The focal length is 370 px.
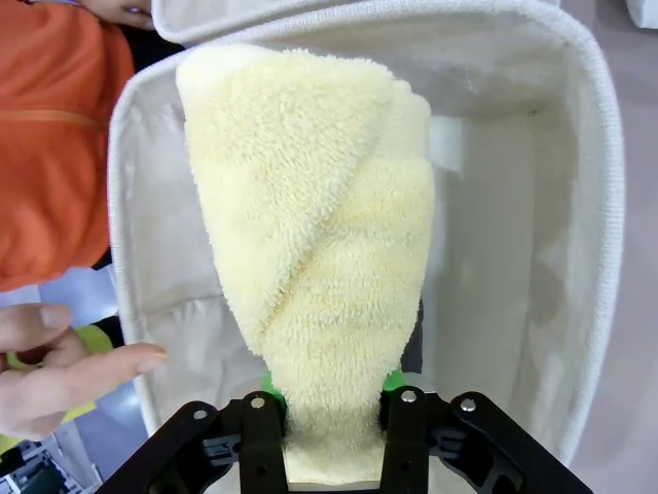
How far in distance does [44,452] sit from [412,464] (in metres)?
4.575

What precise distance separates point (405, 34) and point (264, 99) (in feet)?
0.225

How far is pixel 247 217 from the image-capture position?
9.7 cm

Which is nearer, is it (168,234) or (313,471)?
(313,471)

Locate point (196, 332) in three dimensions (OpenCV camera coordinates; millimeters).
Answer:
(-86, 52, 232)

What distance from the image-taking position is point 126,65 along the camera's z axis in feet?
1.343

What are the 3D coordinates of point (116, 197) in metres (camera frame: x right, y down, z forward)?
(-0.110, -0.029, 0.172)

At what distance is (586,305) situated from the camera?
0.105 meters

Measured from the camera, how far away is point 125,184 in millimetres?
176

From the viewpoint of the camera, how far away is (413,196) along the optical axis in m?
0.104

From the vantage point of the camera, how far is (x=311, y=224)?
95 millimetres

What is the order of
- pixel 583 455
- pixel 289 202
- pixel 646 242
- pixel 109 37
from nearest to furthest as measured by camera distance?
1. pixel 289 202
2. pixel 646 242
3. pixel 583 455
4. pixel 109 37

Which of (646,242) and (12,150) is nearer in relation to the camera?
(646,242)

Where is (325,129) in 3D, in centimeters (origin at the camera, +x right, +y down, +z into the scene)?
(-0.1, -3.1, 9.0)

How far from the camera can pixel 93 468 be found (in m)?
2.305

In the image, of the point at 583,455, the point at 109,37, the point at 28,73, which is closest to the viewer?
the point at 583,455

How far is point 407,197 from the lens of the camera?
0.103 meters

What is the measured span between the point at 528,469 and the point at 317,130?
0.099 m

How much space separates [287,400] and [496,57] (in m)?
0.146

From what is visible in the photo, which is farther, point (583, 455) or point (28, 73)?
point (28, 73)

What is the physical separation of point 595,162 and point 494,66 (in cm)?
6.3

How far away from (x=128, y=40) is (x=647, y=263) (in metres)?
0.628

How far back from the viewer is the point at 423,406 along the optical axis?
98 mm
